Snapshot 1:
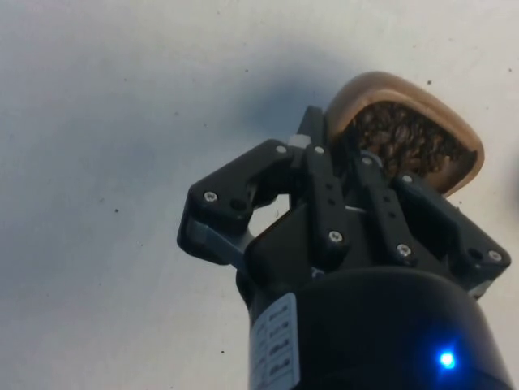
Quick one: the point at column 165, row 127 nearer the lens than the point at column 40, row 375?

yes

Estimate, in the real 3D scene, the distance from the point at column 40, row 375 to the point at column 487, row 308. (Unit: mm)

From the point at column 40, row 375 to the point at column 487, row 308 it is 404 millimeters.

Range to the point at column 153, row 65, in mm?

In camera coordinates, the point at column 153, row 65 has a depth of 300 millimeters.

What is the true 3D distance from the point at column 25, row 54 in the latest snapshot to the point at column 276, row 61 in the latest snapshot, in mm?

Measured point to point, the point at column 25, row 54 in the latest snapshot and the point at column 276, row 61 in the latest snapshot are 147 millimeters apart.

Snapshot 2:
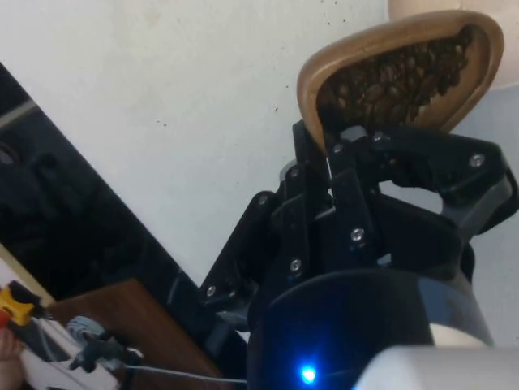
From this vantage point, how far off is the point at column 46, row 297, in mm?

In camera coordinates, the point at column 46, row 297 has a depth of 1158 millimeters.

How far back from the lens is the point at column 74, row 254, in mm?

The point at column 74, row 254 lies at roughly 1625 millimeters from the camera.

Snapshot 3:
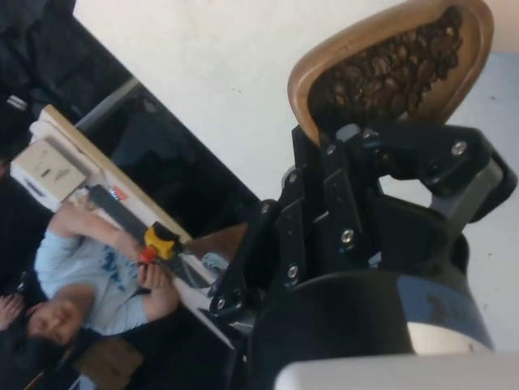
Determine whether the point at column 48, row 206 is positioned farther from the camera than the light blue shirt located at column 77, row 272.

no

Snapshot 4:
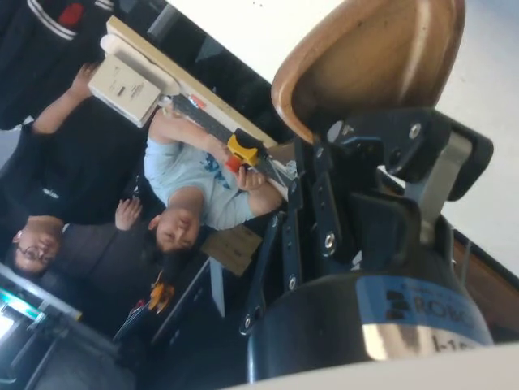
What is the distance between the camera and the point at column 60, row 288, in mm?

The z-distance from the camera to the point at column 60, row 288 is 4015 millimeters.

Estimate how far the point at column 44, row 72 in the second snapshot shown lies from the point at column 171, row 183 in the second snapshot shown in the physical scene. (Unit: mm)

A string stretched from the point at column 171, row 183 in the second snapshot shown to the point at column 44, row 72 in the second snapshot shown would measure 198 millimeters.

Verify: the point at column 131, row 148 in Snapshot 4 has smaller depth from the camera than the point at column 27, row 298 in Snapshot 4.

yes

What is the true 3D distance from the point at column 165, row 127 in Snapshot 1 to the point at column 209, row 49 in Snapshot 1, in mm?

From the point at column 165, row 127 in Snapshot 1 to the point at column 209, row 49 in Snapshot 1 it is 58 millimeters.

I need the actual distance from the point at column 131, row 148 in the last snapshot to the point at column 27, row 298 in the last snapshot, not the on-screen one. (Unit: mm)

The actual distance between the point at column 131, row 148 in the last snapshot and the point at column 27, row 298 in the last snapshot is close to 2394 millimeters.

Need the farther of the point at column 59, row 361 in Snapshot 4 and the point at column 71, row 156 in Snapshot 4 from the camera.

Comparing how far the point at column 59, row 361 in Snapshot 4 and the point at column 71, row 156 in Snapshot 4 are from the camera, the farther is the point at column 59, row 361 in Snapshot 4.

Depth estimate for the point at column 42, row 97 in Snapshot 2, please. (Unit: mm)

From the lens, the point at column 42, row 97 in Snapshot 2 is about 627 millimeters away.

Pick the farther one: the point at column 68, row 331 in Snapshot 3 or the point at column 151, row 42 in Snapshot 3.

Of the point at column 68, row 331 in Snapshot 3 and the point at column 151, row 42 in Snapshot 3, the one farther from the camera is the point at column 68, row 331 in Snapshot 3.

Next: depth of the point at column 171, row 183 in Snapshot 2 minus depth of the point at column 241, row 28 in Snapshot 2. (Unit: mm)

The distance from the camera to the point at column 171, row 183 in Snapshot 2 exceeds that to the point at column 241, row 28 in Snapshot 2 by 172 millimeters.

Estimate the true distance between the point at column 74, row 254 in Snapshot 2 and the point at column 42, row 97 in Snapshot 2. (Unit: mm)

The point at column 42, row 97 in Snapshot 2 lies at a distance from the point at column 74, row 254 in Snapshot 2 of about 1095 millimeters.

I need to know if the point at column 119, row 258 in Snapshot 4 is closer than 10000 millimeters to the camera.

yes

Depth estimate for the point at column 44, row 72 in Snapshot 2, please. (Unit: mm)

From the lens, the point at column 44, row 72 in Snapshot 2 is about 596 millimeters away.

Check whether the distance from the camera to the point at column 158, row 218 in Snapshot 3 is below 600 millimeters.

no

